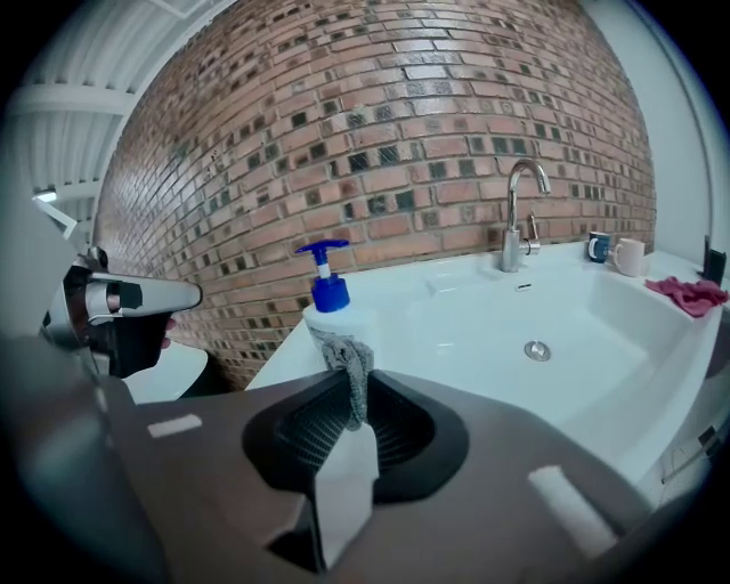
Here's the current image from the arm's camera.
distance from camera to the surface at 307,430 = 2.5 inches.
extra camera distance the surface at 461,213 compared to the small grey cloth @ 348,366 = 11.4 inches.
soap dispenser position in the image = 332,302
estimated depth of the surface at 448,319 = 12.1 inches.
